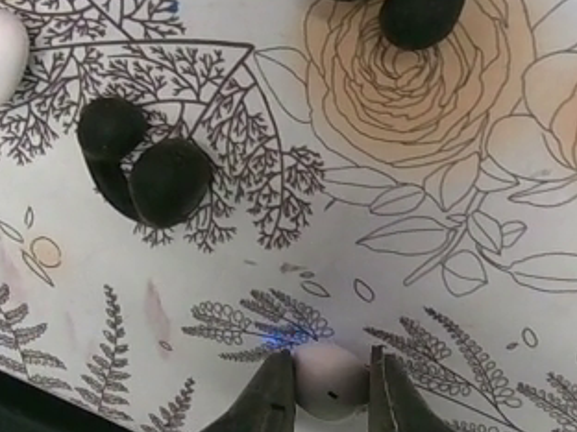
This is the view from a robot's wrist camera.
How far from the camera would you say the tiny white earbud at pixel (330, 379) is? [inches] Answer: 6.0
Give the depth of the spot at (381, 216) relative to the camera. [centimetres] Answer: 14.1
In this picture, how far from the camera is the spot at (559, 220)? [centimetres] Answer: 13.2
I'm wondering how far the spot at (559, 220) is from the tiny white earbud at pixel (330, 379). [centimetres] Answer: 5.7
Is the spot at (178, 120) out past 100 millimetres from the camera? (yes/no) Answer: yes
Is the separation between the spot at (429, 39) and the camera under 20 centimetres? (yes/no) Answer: yes
